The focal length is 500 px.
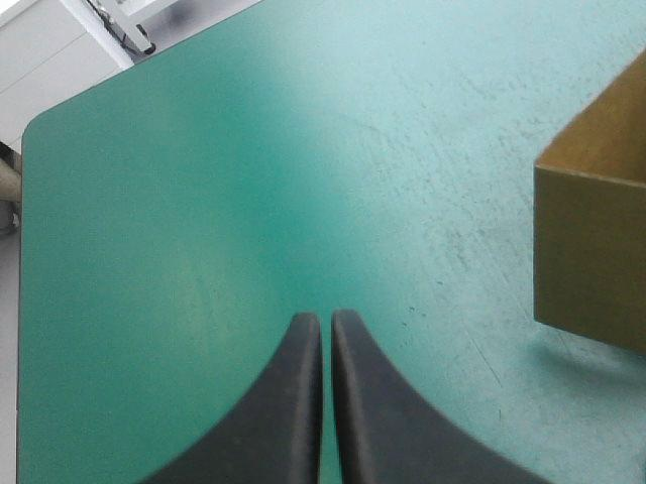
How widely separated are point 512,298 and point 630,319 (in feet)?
0.30

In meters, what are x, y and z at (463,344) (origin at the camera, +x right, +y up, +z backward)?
(0.106, -0.093, -0.367)

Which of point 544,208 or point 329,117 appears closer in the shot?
point 544,208

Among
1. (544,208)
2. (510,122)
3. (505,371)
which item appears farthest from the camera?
(510,122)

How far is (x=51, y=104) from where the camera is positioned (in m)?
1.57

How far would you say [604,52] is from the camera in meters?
0.44

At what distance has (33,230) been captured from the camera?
1.882 feet

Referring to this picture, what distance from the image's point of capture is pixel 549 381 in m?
0.34

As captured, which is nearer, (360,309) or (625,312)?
(625,312)

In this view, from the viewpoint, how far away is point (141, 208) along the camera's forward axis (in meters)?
0.54

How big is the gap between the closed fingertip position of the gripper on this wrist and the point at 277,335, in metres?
0.31

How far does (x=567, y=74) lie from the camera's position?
17.32 inches

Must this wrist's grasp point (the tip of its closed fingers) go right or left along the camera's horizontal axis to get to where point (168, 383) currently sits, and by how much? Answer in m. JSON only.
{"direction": "left", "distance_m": 0.131}

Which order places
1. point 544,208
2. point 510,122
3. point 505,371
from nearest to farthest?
point 544,208 → point 505,371 → point 510,122

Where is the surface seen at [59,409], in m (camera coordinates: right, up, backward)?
(-0.234, -0.174, -0.455)

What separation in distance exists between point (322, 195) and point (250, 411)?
0.39 metres

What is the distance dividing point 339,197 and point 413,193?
0.221 feet

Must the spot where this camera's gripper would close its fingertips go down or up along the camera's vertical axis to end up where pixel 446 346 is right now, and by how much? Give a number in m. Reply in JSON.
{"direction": "down", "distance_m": 0.064}

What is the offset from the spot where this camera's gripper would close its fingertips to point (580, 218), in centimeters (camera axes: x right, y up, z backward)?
(12.8, 3.1, -13.0)

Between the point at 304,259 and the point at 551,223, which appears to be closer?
the point at 551,223

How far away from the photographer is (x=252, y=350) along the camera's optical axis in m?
0.42

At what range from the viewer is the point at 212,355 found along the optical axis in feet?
1.41

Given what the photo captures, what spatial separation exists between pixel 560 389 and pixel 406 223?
16.6 cm

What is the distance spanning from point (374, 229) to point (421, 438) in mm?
368

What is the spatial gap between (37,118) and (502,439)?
2.166 feet

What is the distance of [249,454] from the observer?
0.07 meters

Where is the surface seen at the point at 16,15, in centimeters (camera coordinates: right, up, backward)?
(-79.9, 53.5, -133.3)
